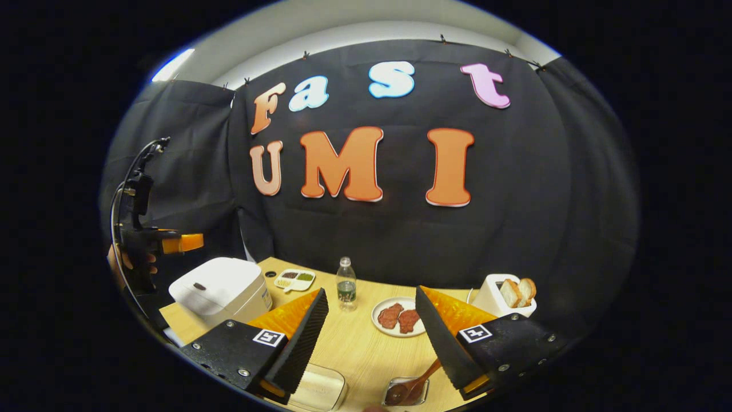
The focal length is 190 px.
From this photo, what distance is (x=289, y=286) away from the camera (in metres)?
0.63

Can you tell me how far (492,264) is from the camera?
0.58 metres

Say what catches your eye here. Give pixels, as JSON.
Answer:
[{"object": "light wooden spoon", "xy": [414, 382]}]

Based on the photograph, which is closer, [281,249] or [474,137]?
[474,137]

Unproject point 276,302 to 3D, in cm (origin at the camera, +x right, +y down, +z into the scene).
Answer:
(-32.7, 37.9, 52.7)

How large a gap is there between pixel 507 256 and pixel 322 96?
3.561 feet

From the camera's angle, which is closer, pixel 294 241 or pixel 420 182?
pixel 420 182

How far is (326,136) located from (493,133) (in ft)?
2.13

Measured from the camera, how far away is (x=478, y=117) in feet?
1.64

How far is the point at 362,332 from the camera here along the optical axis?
416mm

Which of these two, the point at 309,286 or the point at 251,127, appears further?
the point at 251,127

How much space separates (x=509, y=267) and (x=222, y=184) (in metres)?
1.52

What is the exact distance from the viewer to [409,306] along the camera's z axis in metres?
0.52

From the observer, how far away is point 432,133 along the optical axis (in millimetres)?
568

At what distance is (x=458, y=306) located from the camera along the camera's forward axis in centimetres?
9.7

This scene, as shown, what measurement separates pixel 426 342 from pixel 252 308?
48.1 centimetres

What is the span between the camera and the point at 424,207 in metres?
0.63

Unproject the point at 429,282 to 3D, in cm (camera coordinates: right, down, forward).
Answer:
(25.9, 34.0, 67.5)
